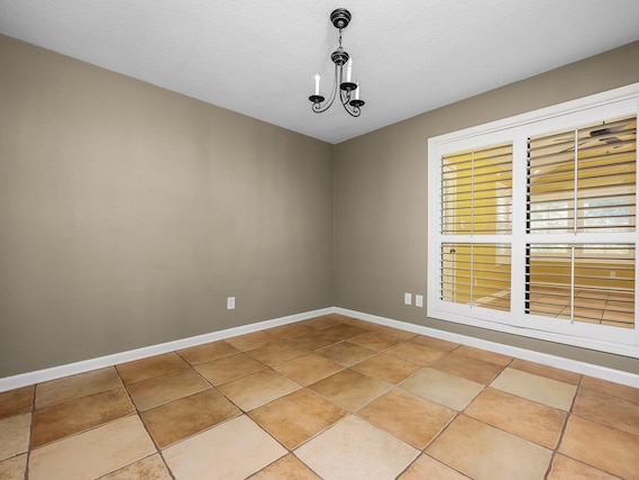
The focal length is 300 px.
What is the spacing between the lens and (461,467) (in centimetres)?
134

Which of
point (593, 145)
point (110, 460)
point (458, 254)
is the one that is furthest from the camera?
point (458, 254)

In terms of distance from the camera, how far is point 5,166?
2.18 meters

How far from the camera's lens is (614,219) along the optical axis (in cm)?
211

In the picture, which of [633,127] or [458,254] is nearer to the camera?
[633,127]

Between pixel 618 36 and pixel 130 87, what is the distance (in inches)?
147

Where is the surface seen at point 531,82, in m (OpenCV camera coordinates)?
(1.82, -1.35, 2.48)

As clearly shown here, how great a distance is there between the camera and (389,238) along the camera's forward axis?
362 centimetres

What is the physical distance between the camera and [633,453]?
1.39 metres

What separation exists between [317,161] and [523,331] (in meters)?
3.05

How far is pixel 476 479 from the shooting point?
4.14ft

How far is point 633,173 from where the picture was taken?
78.9 inches

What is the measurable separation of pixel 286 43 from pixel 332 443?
2529 millimetres

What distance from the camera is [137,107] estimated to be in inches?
106

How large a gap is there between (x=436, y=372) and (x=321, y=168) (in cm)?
290

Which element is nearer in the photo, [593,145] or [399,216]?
[593,145]

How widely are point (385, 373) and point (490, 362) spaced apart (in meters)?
0.94

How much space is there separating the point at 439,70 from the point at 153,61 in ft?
7.50

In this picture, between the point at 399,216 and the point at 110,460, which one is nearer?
the point at 110,460

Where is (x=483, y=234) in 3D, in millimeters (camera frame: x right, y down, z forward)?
(1574, -53, 2797)

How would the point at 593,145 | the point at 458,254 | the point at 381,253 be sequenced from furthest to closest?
the point at 381,253 > the point at 458,254 > the point at 593,145

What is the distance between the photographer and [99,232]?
2520 mm

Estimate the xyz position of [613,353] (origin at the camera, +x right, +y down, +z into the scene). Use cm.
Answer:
(215, 83, 209)
